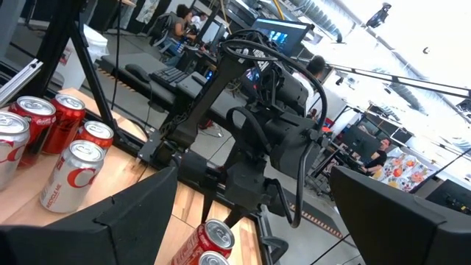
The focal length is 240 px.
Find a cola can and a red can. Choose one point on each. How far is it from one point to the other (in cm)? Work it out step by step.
Cola can: at (30, 107), depth ≈ 40.1 cm
Red can: at (211, 238), depth ≈ 34.3 cm
Difference in the image plane ≈ 37.1 cm
Depth difference = 40.1 - 34.3 = 5.8 cm
Straight-line distance = √(difference in the image plane² + depth difference²) = √(37.1² + 5.8²) = 37.6 cm
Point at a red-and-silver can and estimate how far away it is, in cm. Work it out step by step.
Pixel: (79, 165)
Edges: (53, 210), (91, 142)
Size in the image = √((91 - 53)² + (210 - 142)²) = 78 px
Actual size ≈ 13.1 cm
Depth = focal length × actual size / size in the image = 240 × 13.1 / 78 = 40.3 cm
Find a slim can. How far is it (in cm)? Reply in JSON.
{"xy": [13, 124], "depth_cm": 35.2}
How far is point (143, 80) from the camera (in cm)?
105.5
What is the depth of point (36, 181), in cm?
43.6
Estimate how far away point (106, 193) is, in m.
0.511
